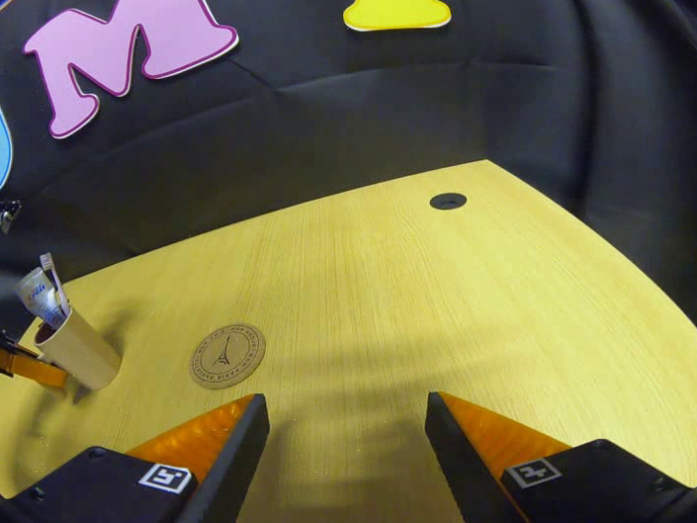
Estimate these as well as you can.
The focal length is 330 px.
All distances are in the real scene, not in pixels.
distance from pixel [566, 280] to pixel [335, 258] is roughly 26.3 cm
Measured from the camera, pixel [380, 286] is 32.2 cm away.
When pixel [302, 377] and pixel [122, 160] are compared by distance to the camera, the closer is pixel [302, 377].
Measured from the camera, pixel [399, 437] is 18.3 cm away.
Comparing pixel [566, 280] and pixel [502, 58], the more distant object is pixel [502, 58].
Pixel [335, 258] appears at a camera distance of 38.9 cm.
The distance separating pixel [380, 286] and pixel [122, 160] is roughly 48.2 cm.
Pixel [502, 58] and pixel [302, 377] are 57.8 cm apart.
